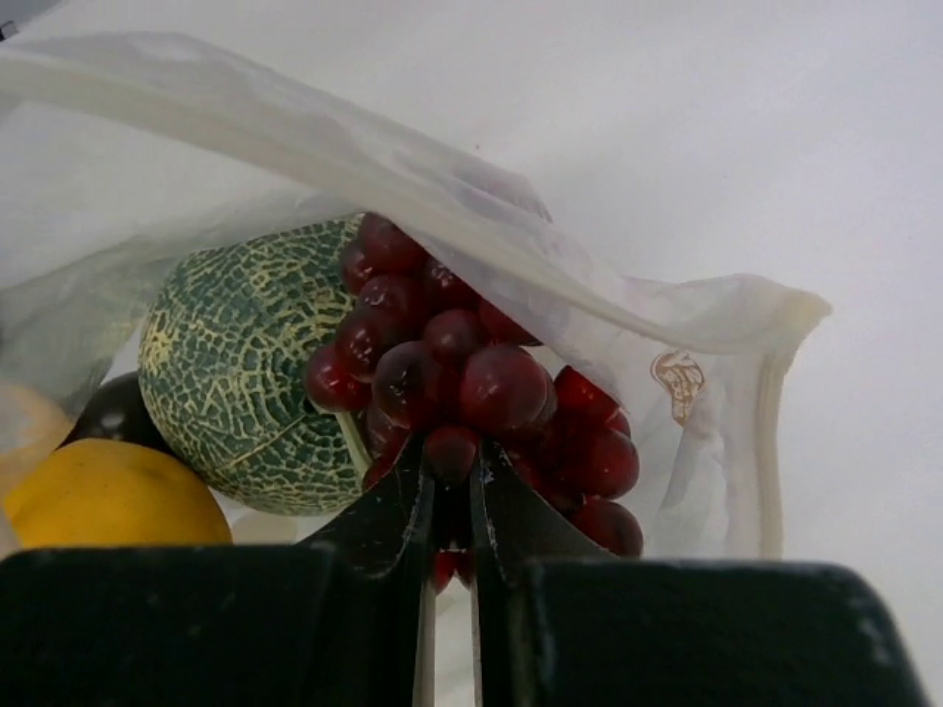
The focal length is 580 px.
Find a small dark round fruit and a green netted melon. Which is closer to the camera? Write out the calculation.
Small dark round fruit: pixel (604, 522), depth ≈ 13.8 cm
Green netted melon: pixel (237, 317), depth ≈ 17.9 cm
Compare the depths: 13.8 < 17.9
Answer: small dark round fruit
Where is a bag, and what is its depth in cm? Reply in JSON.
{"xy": [693, 423], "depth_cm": 26.4}
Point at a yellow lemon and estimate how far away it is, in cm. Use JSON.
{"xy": [99, 492], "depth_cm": 16.7}
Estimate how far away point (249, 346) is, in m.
0.177
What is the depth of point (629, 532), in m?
0.139
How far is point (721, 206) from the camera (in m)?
0.289
